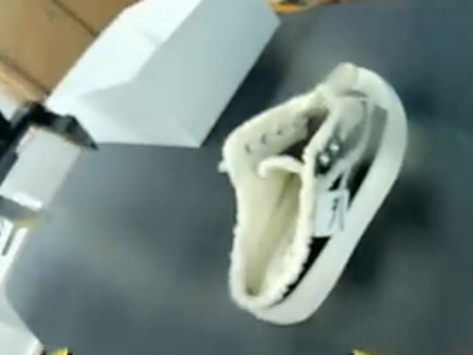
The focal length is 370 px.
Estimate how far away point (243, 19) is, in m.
0.507
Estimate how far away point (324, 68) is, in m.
0.438
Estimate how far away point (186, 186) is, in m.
0.480
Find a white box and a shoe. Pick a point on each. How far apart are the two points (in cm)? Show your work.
White box: at (153, 83), depth ≈ 43.5 cm
Shoe: at (314, 165), depth ≈ 24.4 cm
Gap across the image ≈ 20.2 cm
Depth gap = 43.5 - 24.4 = 19.1 cm
Straight-line distance = √(gap across the image² + depth gap²) = √(20.2² + 19.1²) = 27.8 cm
